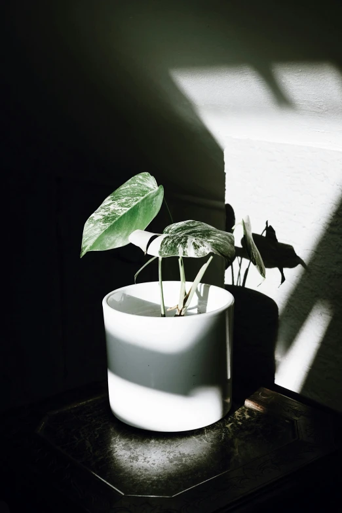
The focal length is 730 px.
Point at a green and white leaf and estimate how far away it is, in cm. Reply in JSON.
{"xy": [186, 241], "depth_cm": 85.6}
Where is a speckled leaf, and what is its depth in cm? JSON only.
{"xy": [122, 214], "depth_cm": 96.7}
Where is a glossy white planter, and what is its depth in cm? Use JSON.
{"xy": [168, 357], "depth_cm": 93.0}
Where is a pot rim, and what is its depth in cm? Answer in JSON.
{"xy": [169, 319], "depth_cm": 91.8}
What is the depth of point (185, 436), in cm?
96.3
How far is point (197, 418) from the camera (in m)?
0.958
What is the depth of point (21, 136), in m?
1.264
